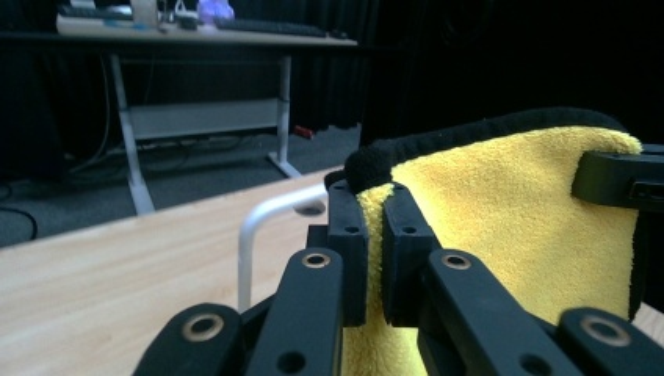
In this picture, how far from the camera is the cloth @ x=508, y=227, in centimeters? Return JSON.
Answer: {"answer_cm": 14.3}
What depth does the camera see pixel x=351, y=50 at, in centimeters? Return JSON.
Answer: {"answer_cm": 126.0}
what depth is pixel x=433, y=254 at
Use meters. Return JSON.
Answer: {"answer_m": 0.074}
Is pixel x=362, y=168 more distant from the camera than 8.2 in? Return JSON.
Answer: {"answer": false}
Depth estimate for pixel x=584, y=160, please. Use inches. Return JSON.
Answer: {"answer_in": 5.5}
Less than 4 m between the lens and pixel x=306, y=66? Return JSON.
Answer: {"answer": true}
